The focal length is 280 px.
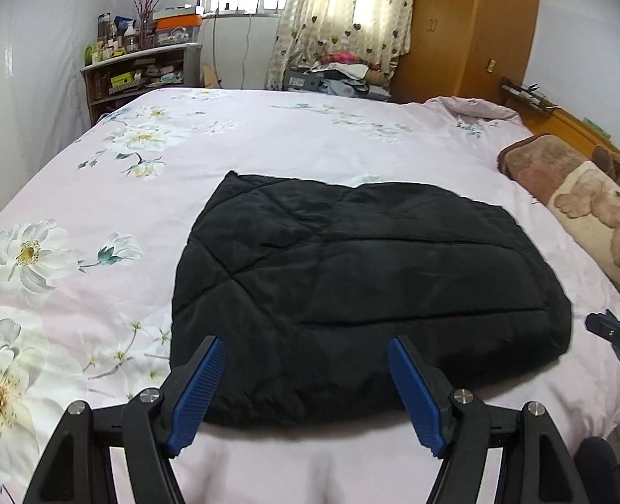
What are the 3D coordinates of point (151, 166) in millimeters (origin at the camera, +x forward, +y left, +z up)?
(436, 289, 162)

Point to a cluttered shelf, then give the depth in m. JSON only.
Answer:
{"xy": [138, 70], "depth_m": 1.199}

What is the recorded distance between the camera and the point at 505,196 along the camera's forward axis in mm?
614

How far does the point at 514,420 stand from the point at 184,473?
215 millimetres

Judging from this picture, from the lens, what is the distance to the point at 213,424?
0.182 m

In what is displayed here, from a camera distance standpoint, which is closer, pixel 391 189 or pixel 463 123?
pixel 391 189

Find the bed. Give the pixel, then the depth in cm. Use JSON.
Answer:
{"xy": [309, 155], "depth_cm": 56.3}

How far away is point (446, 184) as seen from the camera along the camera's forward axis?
1.904ft

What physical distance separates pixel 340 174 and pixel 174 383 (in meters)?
0.493

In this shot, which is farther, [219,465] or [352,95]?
[352,95]

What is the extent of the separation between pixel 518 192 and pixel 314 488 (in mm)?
889

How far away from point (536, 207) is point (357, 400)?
810 millimetres

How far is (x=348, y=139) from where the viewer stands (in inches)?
26.62

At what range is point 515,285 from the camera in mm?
225

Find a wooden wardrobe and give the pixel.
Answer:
[471,29]

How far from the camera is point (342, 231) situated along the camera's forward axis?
0.833 ft

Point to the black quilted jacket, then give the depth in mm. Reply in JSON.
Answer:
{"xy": [367, 299], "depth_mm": 208}

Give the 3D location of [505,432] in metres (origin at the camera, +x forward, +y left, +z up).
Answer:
(0.055, -0.060, -0.053)

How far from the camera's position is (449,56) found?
1151 millimetres

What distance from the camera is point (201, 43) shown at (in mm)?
1376

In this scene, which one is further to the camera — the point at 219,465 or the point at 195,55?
the point at 195,55
